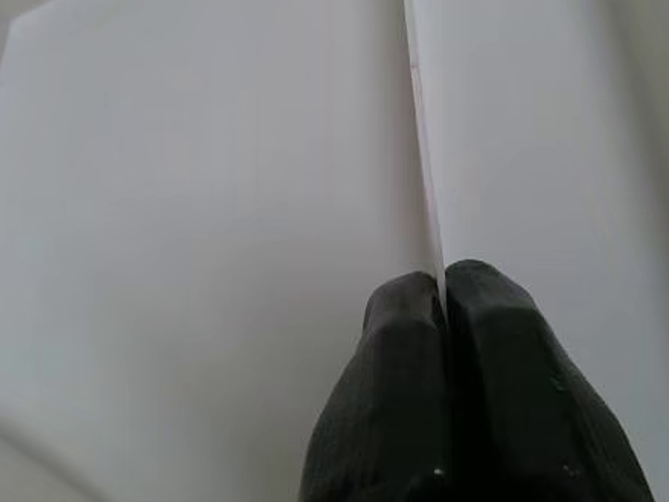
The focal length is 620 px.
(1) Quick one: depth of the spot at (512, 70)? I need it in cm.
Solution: about 15.1 centimeters
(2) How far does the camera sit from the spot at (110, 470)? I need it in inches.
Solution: about 6.4 inches
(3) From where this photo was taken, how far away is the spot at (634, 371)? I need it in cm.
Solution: about 10.9 centimeters
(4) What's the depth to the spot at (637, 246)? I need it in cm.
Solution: about 11.8 centimeters
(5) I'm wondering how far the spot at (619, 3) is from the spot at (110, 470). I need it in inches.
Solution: about 6.7 inches
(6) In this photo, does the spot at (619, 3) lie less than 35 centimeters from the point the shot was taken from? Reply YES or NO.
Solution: YES
